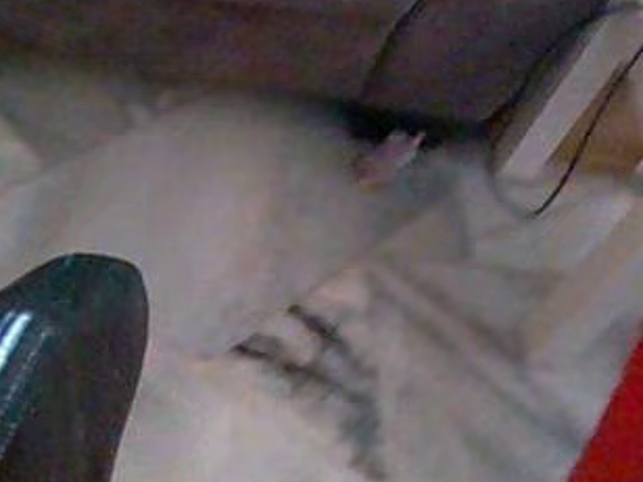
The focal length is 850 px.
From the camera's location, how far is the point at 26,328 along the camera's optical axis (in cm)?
7.3

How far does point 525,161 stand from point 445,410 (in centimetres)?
36.2

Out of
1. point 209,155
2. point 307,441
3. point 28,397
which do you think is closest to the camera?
point 28,397

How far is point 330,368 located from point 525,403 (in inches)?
9.01

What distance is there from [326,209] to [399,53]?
206 mm

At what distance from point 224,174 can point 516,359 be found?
404mm

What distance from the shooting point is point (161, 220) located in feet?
3.06

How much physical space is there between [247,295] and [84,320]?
840 millimetres

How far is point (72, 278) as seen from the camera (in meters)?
0.09

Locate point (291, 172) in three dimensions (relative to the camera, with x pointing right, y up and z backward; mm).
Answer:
(-38, 84, -1025)

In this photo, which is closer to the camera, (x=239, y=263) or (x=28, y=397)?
(x=28, y=397)

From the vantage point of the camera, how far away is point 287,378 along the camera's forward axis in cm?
87.9

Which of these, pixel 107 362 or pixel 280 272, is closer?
pixel 107 362

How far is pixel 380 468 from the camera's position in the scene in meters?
0.86

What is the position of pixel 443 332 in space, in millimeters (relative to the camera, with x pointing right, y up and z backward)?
(139, -106, -964)

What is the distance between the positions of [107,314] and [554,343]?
2.920 feet

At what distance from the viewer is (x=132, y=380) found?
0.10 meters

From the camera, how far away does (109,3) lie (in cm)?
84.6

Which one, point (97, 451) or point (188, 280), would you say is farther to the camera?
point (188, 280)

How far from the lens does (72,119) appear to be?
973 mm

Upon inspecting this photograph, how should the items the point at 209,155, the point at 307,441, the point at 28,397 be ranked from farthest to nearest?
the point at 209,155 → the point at 307,441 → the point at 28,397

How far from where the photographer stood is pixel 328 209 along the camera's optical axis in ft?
3.32

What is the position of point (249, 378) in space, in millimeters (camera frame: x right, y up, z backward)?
(-74, -141, -868)
